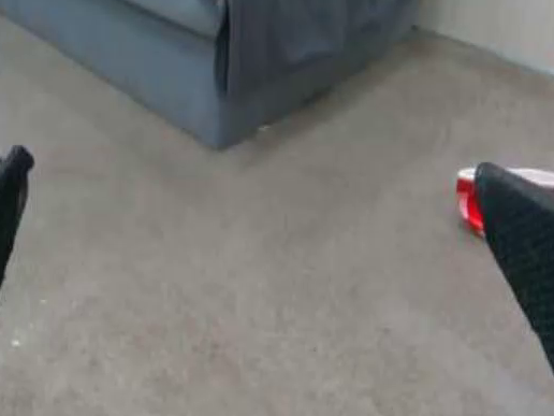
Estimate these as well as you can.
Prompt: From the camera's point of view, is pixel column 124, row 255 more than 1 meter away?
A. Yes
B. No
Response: B

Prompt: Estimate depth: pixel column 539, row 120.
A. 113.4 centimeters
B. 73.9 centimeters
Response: A

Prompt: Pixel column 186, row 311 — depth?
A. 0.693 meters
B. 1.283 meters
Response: A

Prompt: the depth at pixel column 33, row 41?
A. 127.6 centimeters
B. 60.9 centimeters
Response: A

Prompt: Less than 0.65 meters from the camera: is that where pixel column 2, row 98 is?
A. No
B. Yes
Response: A

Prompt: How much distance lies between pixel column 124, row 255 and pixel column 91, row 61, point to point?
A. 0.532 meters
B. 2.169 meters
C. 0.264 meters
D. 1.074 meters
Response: A

